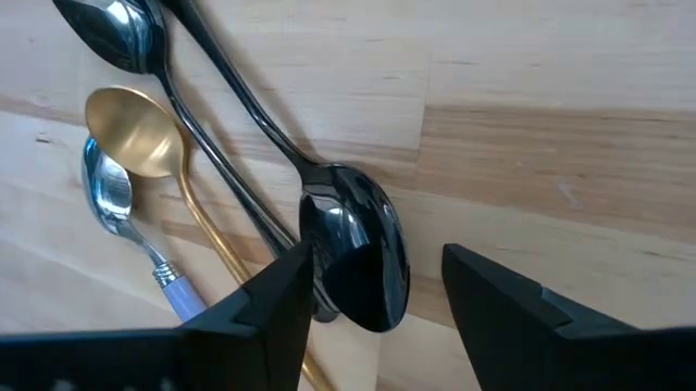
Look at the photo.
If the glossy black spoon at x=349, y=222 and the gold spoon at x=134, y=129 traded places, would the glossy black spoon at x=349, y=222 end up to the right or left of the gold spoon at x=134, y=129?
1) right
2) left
2) left
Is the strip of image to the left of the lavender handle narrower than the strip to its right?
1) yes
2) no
1) yes
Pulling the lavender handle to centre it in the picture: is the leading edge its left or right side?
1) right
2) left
1) right
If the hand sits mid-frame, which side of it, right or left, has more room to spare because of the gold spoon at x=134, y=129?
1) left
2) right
2) right
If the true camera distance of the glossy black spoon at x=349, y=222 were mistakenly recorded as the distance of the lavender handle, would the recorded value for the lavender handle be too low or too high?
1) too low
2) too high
1) too low
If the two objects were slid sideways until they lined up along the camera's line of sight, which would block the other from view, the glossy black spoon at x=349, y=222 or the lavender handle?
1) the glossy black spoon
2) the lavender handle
1) the glossy black spoon
